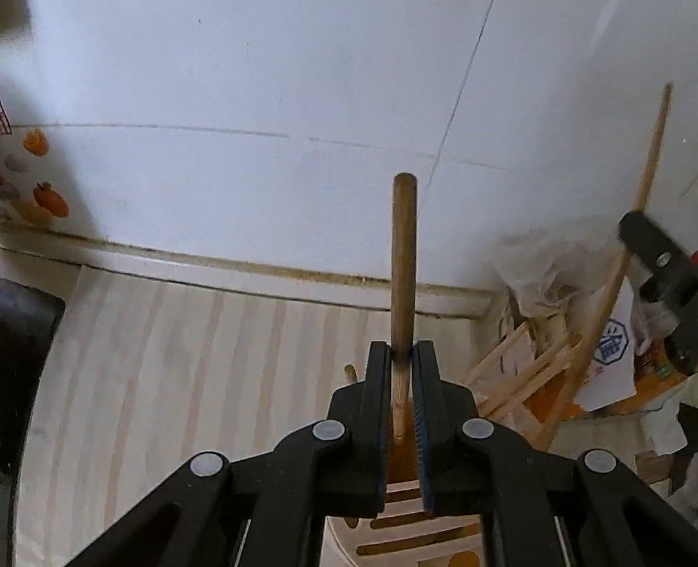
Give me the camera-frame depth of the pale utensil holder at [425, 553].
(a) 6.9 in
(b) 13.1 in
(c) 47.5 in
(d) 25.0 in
(a) 6.9 in
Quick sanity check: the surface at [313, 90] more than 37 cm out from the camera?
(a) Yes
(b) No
(b) No
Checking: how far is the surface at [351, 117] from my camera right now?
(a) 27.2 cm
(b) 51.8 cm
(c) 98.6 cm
(a) 27.2 cm
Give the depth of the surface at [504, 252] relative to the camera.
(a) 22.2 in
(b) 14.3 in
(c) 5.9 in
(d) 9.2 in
(b) 14.3 in
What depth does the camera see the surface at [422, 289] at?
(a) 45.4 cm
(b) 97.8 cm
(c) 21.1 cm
(a) 45.4 cm
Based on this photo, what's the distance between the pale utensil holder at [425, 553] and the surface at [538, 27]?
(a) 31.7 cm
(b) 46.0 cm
(a) 31.7 cm
